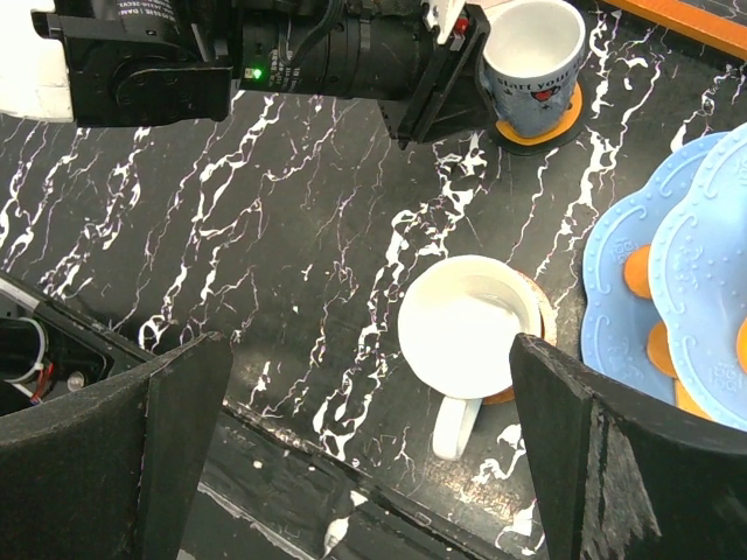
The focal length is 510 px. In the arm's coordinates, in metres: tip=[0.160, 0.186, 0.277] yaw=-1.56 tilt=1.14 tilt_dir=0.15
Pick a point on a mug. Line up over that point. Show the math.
Mug: at (469, 302)
Spot straight below the gripper: (463, 379)
Gap right in the image ≈ 0.005 m
Gap up in the image ≈ 0.049 m
Image right, in the arm's axes = (cos(yaw), sin(yaw)) = (cos(-1.56), sin(-1.56)) = (0.011, -1.000)
Image up, in the arm's axes = (-sin(yaw), cos(yaw)) = (1.000, 0.011)
Move = gap right × image right + gap up × image up = 0.005 × (0.011, -1.000) + 0.049 × (1.000, 0.011) = (0.049, -0.004) m
New position = tip + move = (0.160, 0.186) + (0.049, -0.004) = (0.209, 0.182) m
Length of the move = √(0.049² + (-0.004)²) = 0.049 m
Lined up already (within 0.02 m)? 0.049 ≥ 0.02, so no
